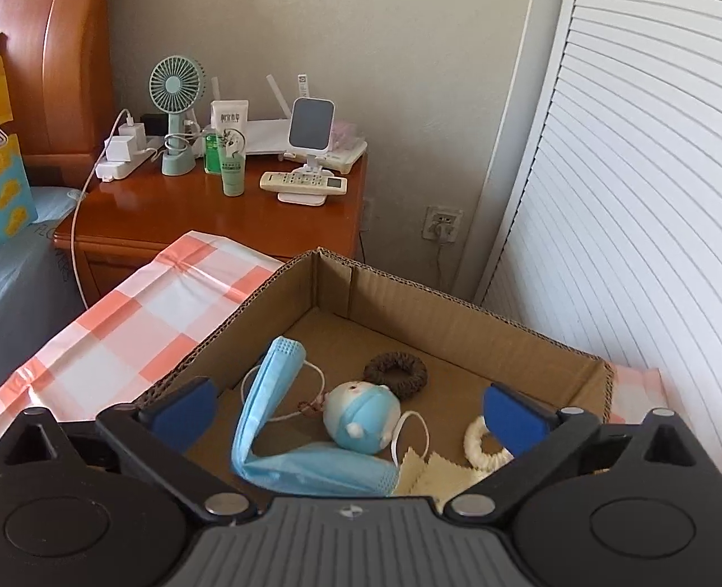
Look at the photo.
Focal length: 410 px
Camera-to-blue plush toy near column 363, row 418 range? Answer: 9.6 inches
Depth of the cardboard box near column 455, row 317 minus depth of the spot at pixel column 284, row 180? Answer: -12.6 inches
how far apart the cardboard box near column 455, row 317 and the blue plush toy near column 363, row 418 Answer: 4.5 inches
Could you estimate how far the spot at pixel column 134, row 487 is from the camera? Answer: 2.2 inches
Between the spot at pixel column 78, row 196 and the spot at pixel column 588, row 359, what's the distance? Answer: 32.9 inches
